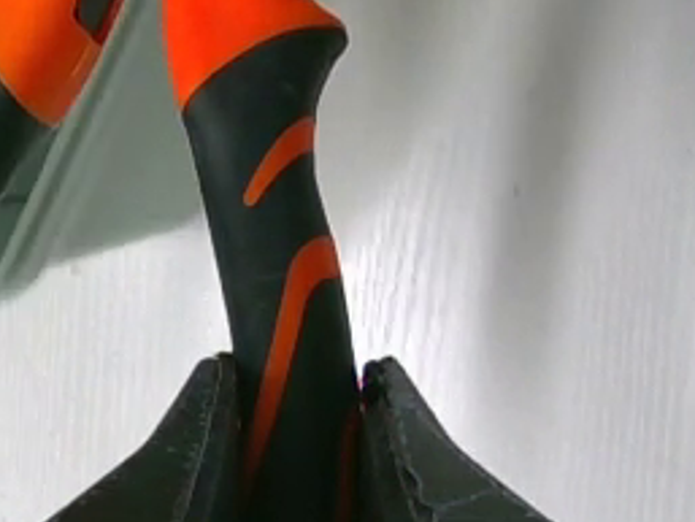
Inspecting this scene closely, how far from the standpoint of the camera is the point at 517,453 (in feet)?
0.993

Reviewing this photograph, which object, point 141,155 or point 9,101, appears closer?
point 9,101

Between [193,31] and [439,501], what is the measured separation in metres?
0.073

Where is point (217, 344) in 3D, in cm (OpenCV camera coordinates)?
(-4.1, 2.6, 33.3)

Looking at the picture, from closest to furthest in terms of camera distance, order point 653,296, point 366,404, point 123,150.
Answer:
point 366,404 → point 123,150 → point 653,296

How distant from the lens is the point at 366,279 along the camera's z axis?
0.315m

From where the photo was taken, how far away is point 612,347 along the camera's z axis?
0.292 meters

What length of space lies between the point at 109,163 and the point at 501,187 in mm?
115

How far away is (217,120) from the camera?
13.4cm

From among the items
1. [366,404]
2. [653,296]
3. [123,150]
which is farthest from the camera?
[653,296]

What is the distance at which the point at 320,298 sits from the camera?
13.5cm

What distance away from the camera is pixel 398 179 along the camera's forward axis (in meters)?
0.310

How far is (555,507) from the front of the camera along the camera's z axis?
30.0cm

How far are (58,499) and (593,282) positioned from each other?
0.193 metres

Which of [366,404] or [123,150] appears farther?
[123,150]

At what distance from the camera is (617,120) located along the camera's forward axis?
28.8 cm

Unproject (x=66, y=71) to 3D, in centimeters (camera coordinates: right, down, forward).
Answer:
(-3.9, -2.6, 14.4)

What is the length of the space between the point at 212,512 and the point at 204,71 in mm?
63

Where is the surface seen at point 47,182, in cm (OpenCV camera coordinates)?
(-6.3, -1.7, 22.1)

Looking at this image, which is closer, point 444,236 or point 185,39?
point 185,39

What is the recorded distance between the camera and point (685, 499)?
28.8 centimetres

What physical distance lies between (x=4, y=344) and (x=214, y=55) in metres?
0.254
